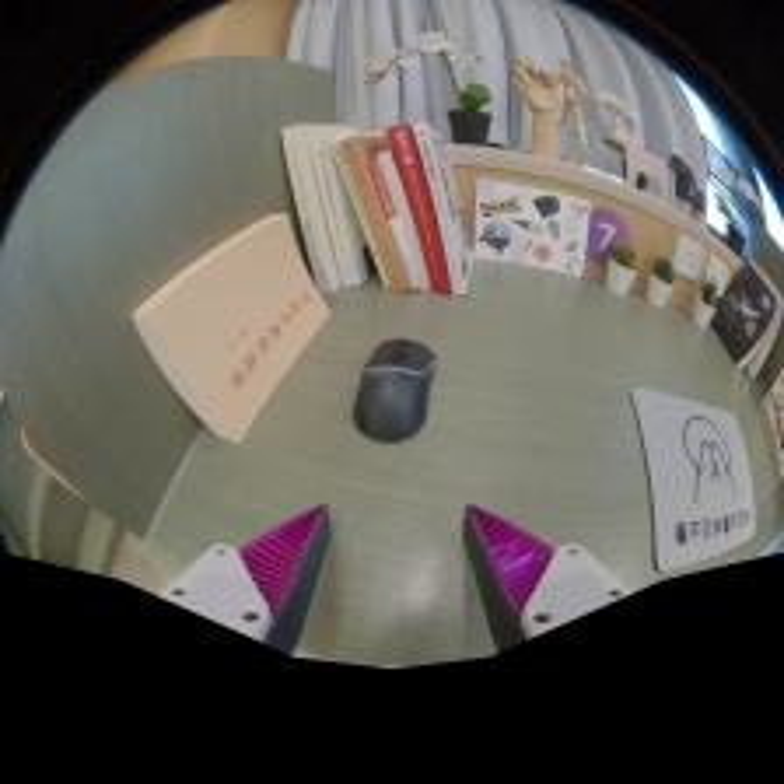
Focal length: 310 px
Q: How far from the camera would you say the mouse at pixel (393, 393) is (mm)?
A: The depth is 240 millimeters.
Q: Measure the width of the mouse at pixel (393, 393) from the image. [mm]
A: About 54 millimeters, judging by the image.
